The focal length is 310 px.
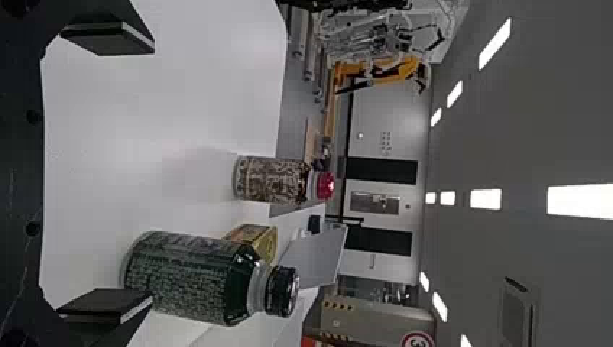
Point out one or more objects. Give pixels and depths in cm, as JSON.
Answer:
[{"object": "dark bottle", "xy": [190, 276], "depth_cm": 23.2}]

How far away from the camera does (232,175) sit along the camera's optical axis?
16.93 inches

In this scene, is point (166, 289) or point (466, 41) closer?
point (166, 289)

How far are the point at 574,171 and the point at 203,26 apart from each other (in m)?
3.561

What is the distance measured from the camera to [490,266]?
175.44 inches

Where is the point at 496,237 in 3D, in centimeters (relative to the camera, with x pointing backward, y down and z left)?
(-436.6, 92.2, -266.7)

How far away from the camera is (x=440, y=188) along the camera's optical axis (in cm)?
809.4

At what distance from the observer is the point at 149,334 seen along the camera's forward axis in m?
0.286

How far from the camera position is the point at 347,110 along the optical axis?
31.962 feet

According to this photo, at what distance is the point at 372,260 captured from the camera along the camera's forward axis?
10236 mm

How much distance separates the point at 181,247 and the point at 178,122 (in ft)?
0.412

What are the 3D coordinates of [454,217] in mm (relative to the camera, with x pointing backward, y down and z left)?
(-6605, 960, -3132)

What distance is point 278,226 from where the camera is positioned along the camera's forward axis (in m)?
1.090

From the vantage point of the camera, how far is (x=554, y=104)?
324.6 centimetres

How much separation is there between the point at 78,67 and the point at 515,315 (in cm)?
450.4

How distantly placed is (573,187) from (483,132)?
2.692 m

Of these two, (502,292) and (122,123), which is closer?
(122,123)

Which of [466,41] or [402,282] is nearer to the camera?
[466,41]
